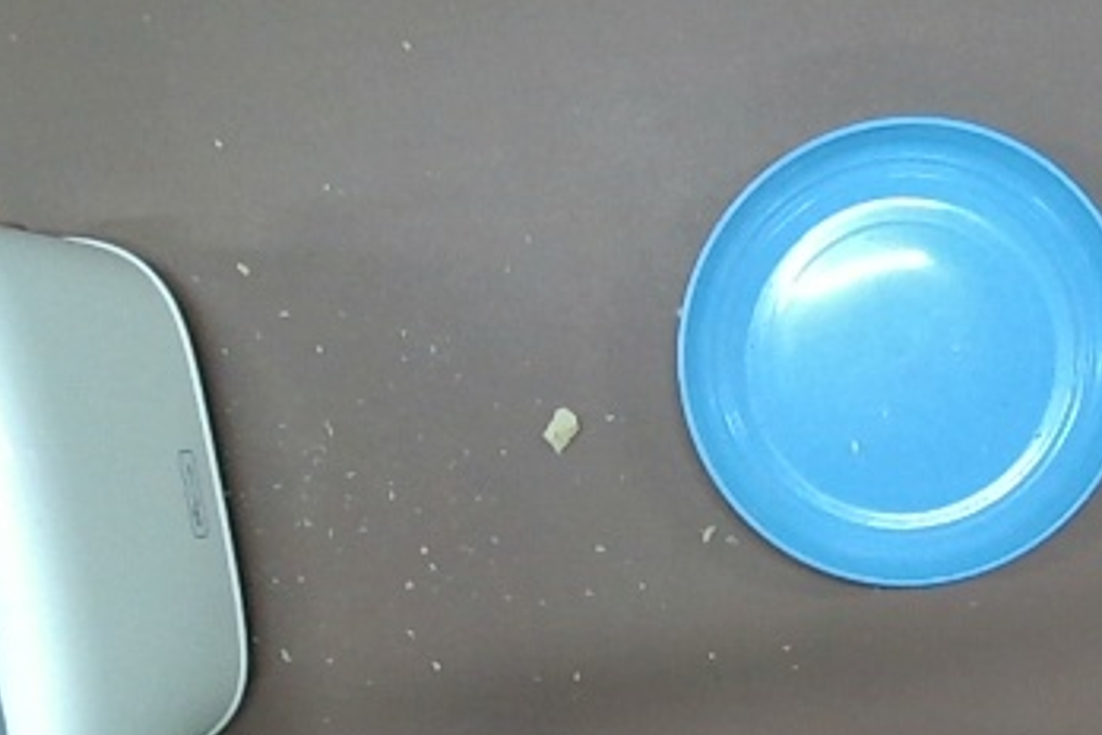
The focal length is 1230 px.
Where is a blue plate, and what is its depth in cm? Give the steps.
Location: (910, 312)
Edges: (908, 118), (908, 584)
Span in the image = 584 − 118 = 466 px
Actual span ≈ 20.0 cm
Distance from the camera = focal length × actual span ÷ span in the image = 1230 × 20.0 ÷ 466 = 52.8 cm
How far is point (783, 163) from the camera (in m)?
0.515
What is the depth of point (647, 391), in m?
0.552
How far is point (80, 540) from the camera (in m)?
0.423
